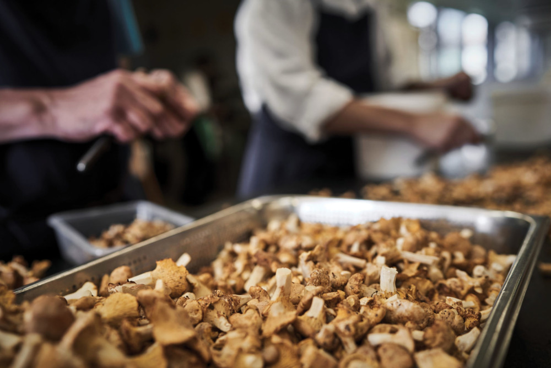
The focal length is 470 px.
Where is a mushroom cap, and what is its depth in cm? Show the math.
Pixel: (48, 318)
Endpoints: (23, 316), (74, 318)
Apparent span = sqrt((74 - 23)^2 + (318 - 316)^2) = 51 px
True span: about 3.5 cm
Distance = focal length * true span / apparent span = 470 * 3.5 / 51 = 32.3 cm
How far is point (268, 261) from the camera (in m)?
0.47
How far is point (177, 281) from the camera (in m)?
0.41
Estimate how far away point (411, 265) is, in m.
0.45
